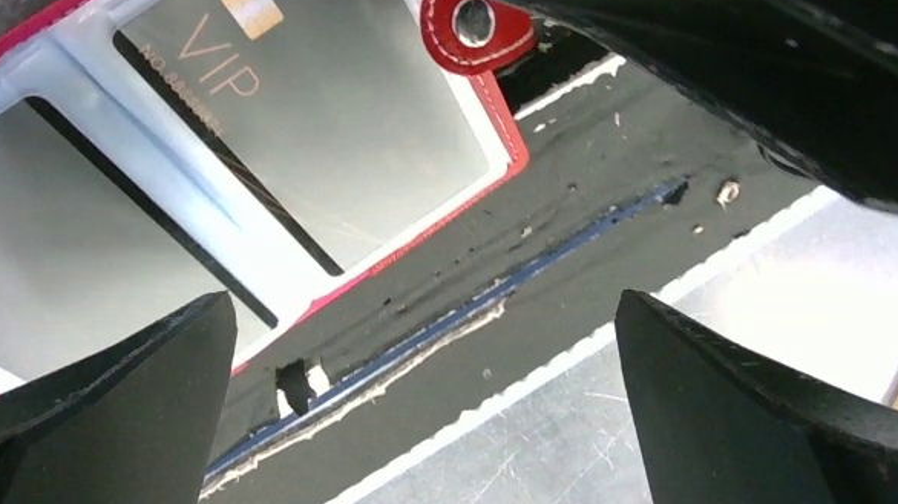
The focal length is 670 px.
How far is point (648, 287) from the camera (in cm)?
26.1
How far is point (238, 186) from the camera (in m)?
0.15
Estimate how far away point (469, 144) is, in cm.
17.7
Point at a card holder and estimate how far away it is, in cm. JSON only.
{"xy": [209, 134], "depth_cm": 14.5}
